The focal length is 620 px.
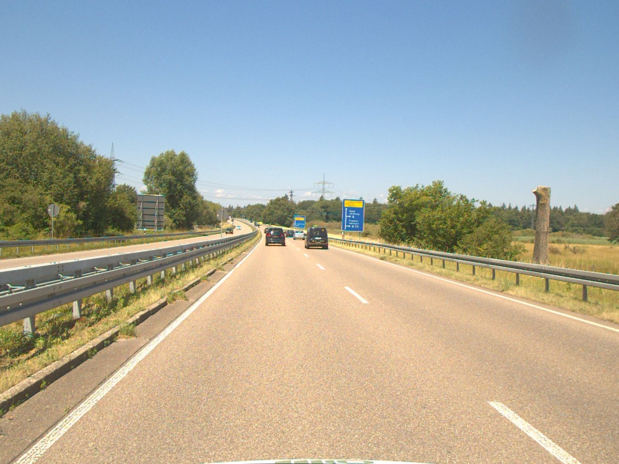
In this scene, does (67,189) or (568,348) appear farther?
(67,189)

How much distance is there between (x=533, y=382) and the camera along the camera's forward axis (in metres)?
6.54

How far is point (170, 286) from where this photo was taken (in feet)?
47.7

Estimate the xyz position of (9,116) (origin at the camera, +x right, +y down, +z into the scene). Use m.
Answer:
(-25.10, -9.23, 51.50)

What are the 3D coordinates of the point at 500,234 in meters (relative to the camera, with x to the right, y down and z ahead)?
(12.08, 0.17, 39.87)

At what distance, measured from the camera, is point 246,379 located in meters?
6.45

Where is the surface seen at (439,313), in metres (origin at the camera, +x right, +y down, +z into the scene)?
(2.50, 1.49, 12.10)

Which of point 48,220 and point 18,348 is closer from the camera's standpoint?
point 18,348

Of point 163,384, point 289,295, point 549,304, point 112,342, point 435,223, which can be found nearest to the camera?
point 163,384

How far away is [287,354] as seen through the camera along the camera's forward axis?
783 cm

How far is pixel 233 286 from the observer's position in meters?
17.3

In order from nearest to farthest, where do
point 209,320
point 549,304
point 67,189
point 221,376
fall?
point 221,376 → point 209,320 → point 549,304 → point 67,189

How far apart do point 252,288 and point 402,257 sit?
19.5 m

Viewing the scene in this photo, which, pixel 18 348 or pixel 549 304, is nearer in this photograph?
pixel 18 348

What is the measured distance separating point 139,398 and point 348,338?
4.00 m

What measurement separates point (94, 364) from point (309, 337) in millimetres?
3266

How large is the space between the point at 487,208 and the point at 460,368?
38.7 metres

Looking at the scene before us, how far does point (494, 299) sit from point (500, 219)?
88.6 feet

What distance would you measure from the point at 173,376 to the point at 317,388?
1.56 meters

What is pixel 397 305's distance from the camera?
43.6 feet

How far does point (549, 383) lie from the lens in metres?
6.53

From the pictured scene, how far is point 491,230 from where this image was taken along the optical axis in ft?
133

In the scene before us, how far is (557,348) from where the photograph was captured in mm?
8647
